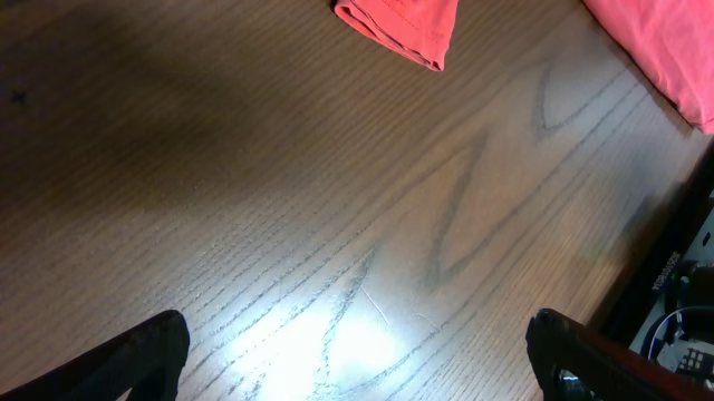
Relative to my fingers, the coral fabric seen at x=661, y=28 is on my right.
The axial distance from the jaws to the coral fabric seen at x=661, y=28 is 10.8 inches.
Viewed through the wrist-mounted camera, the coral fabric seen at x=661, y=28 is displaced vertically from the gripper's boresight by 2.8 inches up.
